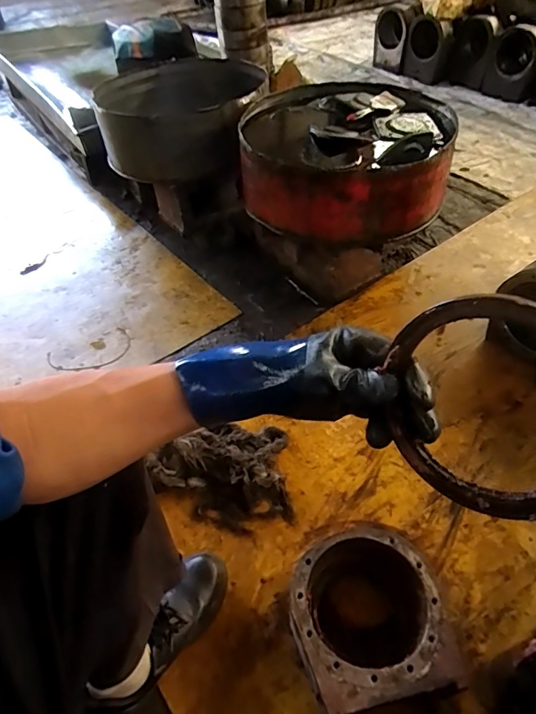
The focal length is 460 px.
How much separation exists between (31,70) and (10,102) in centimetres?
15.0

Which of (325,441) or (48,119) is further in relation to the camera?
(48,119)

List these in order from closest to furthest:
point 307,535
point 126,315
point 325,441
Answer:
point 307,535
point 325,441
point 126,315

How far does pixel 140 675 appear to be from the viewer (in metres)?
0.624

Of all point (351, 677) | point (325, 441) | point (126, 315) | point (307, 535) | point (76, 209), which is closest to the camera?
point (351, 677)

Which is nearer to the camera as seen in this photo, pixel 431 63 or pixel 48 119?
pixel 48 119

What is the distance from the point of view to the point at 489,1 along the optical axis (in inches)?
77.33

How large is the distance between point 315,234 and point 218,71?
2.460 ft

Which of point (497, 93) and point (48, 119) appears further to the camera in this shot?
point (497, 93)

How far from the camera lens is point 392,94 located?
1.189m

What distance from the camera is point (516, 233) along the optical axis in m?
1.395

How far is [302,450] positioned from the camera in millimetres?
954

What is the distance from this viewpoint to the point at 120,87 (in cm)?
138.9

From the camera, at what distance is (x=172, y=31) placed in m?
1.439

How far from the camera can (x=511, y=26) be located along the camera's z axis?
6.214 feet

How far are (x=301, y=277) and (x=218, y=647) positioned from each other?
0.909 m

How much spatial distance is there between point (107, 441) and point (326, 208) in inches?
32.09

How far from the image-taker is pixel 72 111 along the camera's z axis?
5.714 feet

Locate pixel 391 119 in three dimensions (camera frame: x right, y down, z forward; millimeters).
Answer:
(307, -589, 1145)

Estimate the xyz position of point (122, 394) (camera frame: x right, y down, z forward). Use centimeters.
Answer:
(-12.1, 3.1, 38.4)

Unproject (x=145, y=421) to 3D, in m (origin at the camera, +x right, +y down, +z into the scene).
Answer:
(-0.104, 0.055, 0.392)

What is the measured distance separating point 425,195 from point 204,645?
1000 mm

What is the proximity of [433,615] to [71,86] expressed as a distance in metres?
2.143
